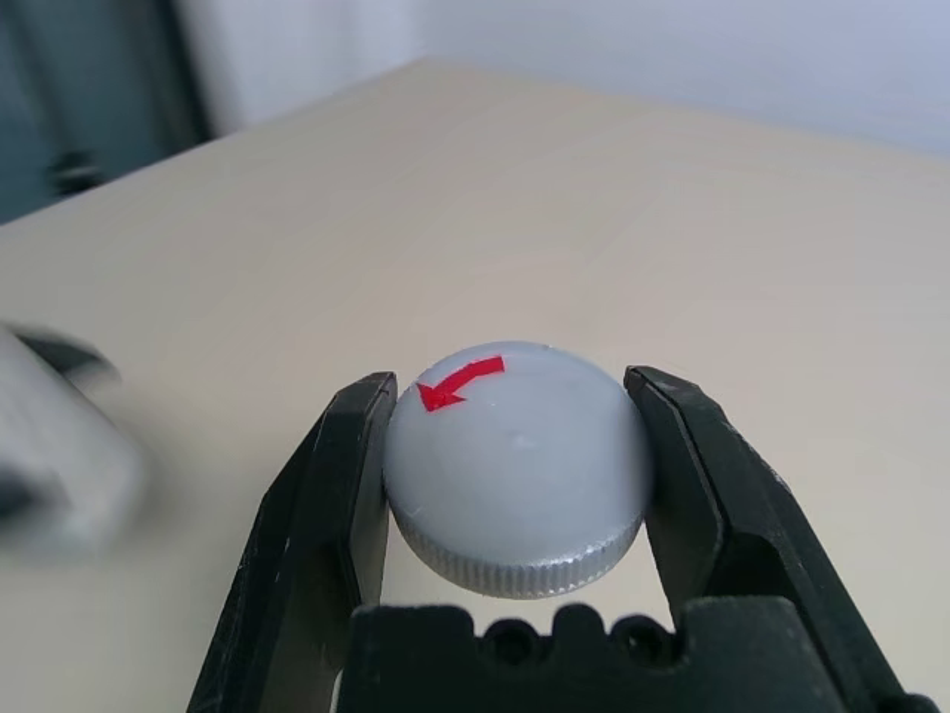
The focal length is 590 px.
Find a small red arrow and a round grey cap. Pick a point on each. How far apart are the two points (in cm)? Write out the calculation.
Small red arrow: at (462, 381), depth ≈ 11.6 cm
Round grey cap: at (518, 470), depth ≈ 10.1 cm
Offset in the image plane ≈ 1.8 cm
Depth offset = 11.6 - 10.1 = 1.5 cm
Straight-line distance = √(offset in the image plane² + depth offset²) = √(1.8² + 1.5²) = 2.3 cm
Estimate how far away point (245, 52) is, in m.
1.39
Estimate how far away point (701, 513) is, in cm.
8.5
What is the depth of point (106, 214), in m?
0.66
